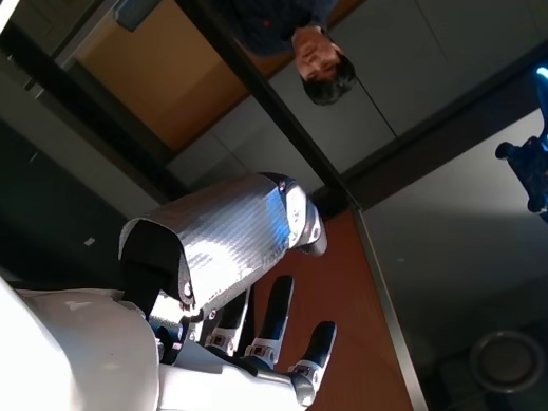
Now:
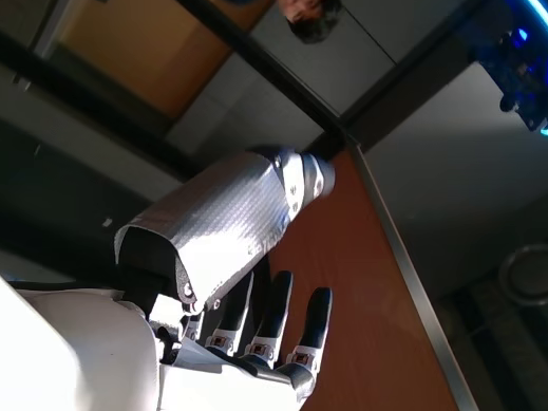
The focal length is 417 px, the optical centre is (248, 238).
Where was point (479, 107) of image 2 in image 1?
[471, 190]
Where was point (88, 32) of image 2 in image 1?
[108, 55]
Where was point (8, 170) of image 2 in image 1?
[1, 172]
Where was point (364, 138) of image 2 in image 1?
[363, 200]
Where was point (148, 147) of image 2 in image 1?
[151, 175]
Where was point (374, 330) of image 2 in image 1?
[355, 399]
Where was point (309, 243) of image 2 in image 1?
[297, 297]
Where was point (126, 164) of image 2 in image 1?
[121, 186]
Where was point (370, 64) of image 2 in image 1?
[373, 133]
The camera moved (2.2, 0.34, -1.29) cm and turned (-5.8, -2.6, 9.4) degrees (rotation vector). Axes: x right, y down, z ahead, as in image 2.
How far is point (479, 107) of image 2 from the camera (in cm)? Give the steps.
Match in image 1: (471, 190)
Lens distortion: small
With the camera's turn undone = (471, 190) rotated by (5.8, 2.6, -9.4) degrees = (486, 105)
Shift in x = 486 − 479 = 7 px, too small to triangulate
Depth by eye ≈ 212.1 cm
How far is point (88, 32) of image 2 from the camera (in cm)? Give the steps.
Match in image 1: (108, 55)
Lens distortion: small
With the camera's turn undone = (108, 55) rotated by (5.8, 2.6, -9.4) degrees = (90, 31)
Shift in x = 90 − 88 = 2 px, too small to triangulate
Depth by eye ≈ 244.5 cm
